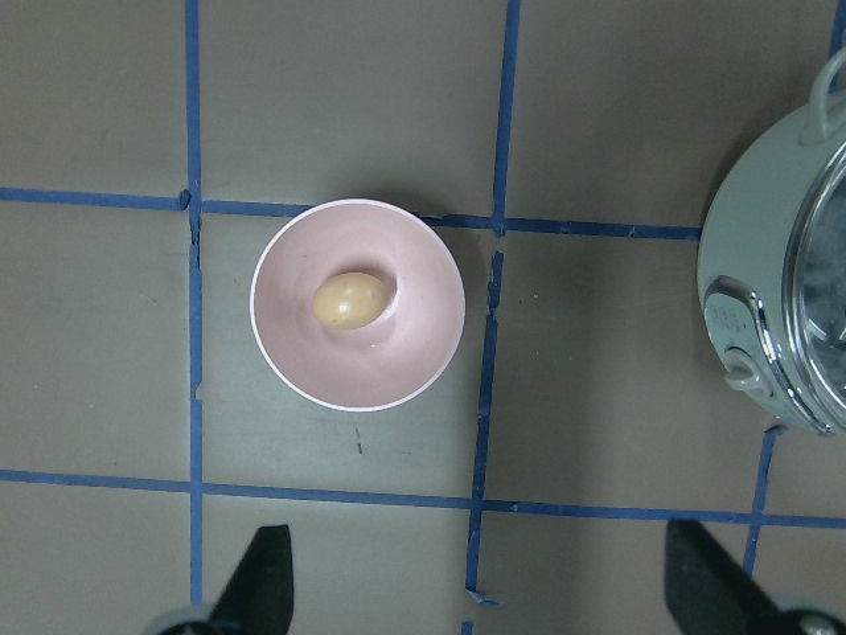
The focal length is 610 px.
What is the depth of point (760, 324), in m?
0.376
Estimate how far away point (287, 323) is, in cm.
46.5
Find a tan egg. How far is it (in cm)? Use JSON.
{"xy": [350, 300], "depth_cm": 45.4}
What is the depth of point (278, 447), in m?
0.514
